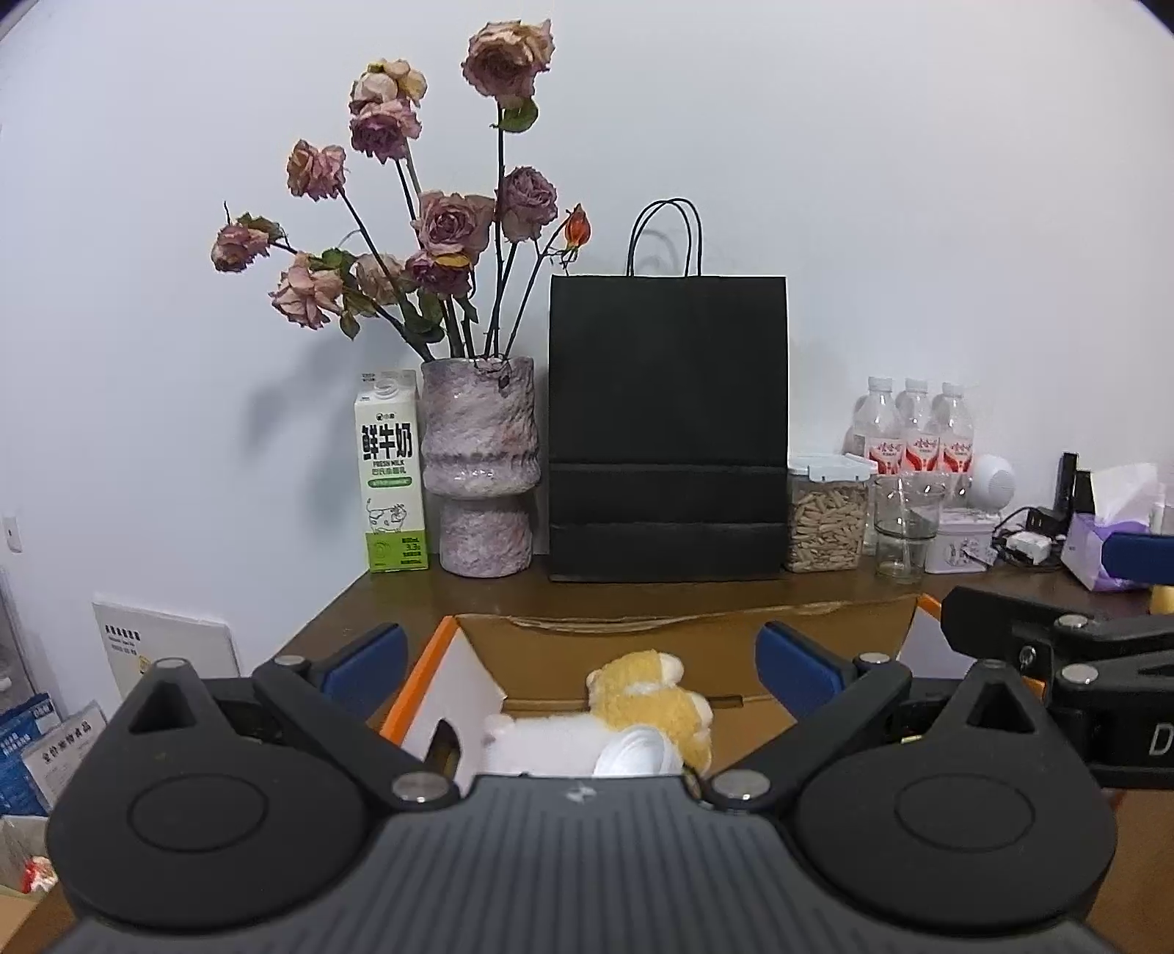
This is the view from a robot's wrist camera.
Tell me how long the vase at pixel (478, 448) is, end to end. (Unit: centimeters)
23.8 cm

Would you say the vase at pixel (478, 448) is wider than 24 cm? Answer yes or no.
No

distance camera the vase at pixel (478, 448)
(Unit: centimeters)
55.9 cm

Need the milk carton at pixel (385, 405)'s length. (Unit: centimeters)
23.2 cm

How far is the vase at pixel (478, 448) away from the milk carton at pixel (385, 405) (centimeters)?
12.9 cm

